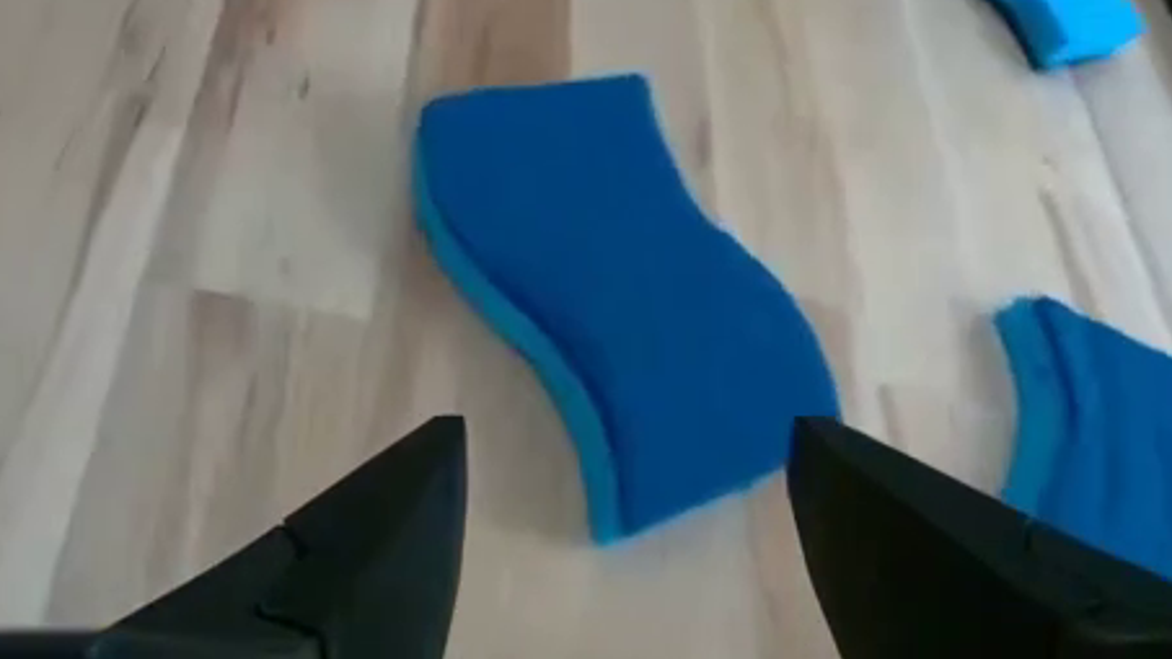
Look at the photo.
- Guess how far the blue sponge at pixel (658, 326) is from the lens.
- 7.1 inches, roughly.
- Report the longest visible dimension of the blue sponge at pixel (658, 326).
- Somewhere around 4.1 inches.
